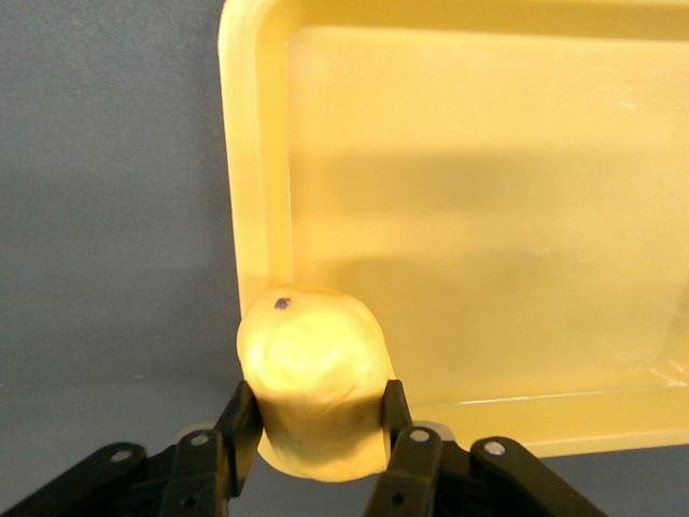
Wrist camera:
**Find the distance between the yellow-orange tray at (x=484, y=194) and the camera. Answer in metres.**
0.217 metres

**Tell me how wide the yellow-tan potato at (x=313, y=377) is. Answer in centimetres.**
4.9 centimetres

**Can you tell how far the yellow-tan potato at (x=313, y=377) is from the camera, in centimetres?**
13.7 centimetres

